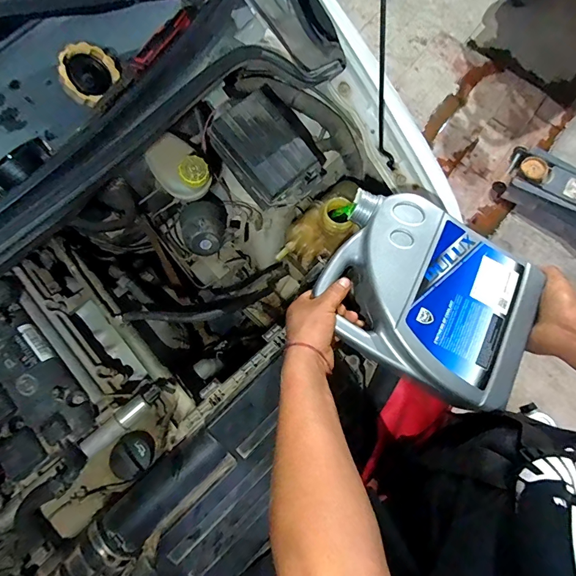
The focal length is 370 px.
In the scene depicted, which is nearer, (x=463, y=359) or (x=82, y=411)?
(x=463, y=359)

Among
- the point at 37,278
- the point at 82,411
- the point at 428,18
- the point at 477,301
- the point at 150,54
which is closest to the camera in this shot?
the point at 150,54

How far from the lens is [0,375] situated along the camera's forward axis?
1.791ft

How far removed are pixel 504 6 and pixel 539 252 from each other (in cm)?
136.9

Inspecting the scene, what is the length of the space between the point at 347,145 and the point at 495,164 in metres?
1.353

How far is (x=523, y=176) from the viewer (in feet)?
5.290

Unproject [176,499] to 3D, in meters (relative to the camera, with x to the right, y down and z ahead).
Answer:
(-0.140, 0.266, 0.471)

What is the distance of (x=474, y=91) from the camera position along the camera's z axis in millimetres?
1808

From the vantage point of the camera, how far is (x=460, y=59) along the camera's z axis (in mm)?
1857

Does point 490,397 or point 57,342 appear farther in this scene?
point 57,342

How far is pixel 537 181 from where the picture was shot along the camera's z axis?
159.1 cm

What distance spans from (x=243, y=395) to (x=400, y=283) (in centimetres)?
25.2

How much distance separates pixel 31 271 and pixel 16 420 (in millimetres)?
288

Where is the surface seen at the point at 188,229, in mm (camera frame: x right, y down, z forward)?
(-169, -99, 635)

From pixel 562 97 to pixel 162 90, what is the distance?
2.145m

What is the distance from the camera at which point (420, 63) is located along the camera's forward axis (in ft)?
5.982

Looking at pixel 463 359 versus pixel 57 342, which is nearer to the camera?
pixel 463 359

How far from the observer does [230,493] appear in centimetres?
48.2

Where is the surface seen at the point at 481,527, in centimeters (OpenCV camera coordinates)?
(14.7, 18.2, 28.4)

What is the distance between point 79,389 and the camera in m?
0.566

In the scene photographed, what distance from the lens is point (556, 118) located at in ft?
5.928

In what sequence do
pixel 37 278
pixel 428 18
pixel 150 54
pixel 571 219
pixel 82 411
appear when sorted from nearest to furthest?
pixel 150 54
pixel 82 411
pixel 37 278
pixel 571 219
pixel 428 18

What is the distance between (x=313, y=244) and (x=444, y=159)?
53.40 inches
